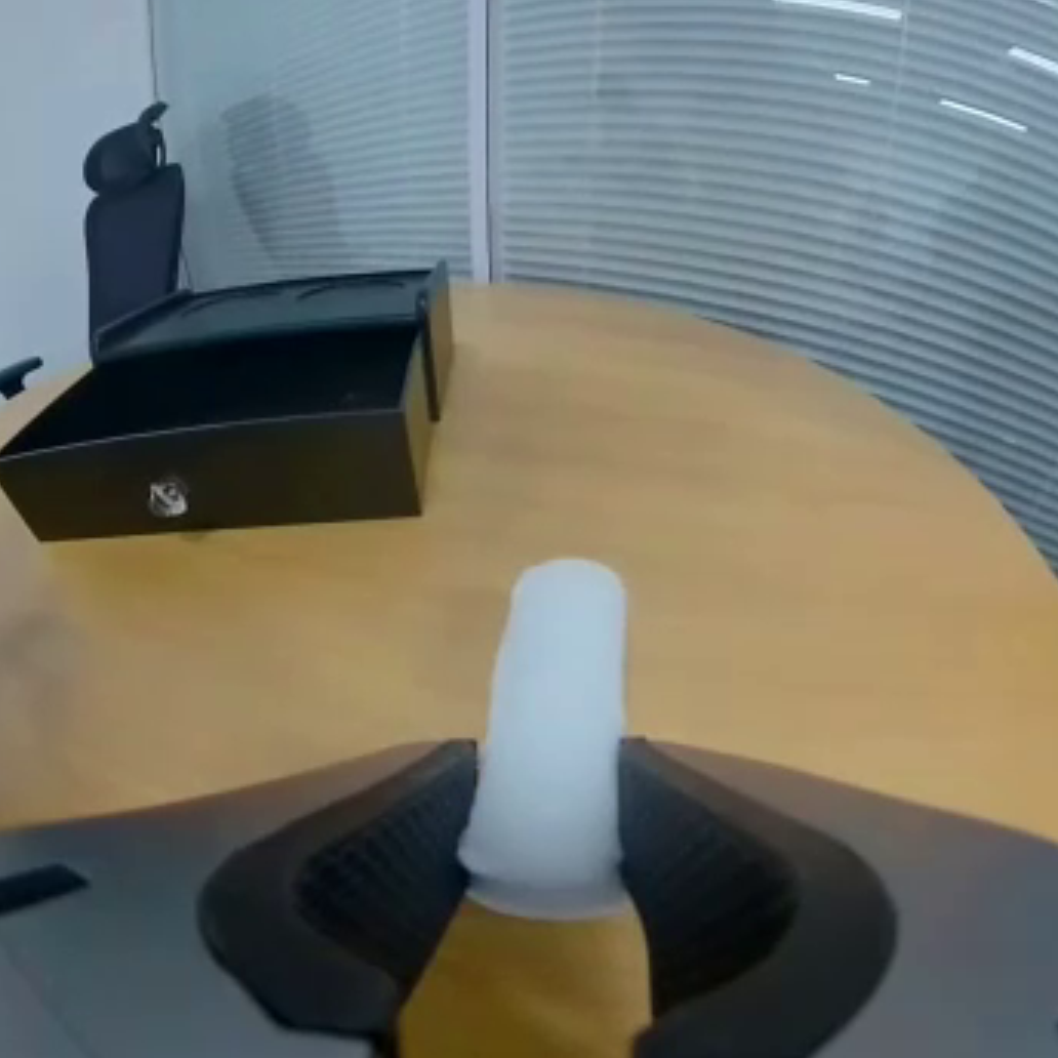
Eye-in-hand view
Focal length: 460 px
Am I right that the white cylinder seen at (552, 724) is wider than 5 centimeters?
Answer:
No
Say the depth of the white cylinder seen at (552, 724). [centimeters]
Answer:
10.0
